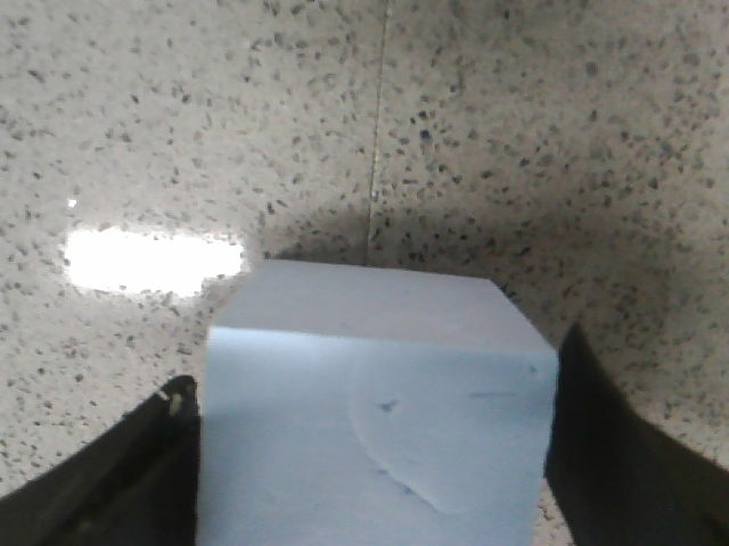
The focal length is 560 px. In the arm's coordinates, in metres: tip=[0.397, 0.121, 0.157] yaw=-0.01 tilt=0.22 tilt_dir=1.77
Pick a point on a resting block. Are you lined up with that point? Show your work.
Resting block: pixel (378, 400)
Spot straight below the gripper: (375, 413)
Error right in the image: about 0.002 m
Error up in the image: about 0.010 m
Image right, in the arm's axes = (cos(yaw), sin(yaw)) = (cos(-0.01), sin(-0.01)) = (1.000, -0.010)
Image up, in the arm's axes = (-sin(yaw), cos(yaw)) = (0.010, 1.000)
Move = error right * image right + error up * image up = 0.002 * (1.000, -0.010) + 0.010 * (0.010, 1.000) = (0.002, 0.010) m
Goal = tip + move = (0.397, 0.121) + (0.002, 0.010) = (0.399, 0.131) m
Length of the move = sqrt(0.002^2 + 0.010^2) = 0.010 m
Lined up (within 0.02 m)? 0.010 < 0.02, so yes
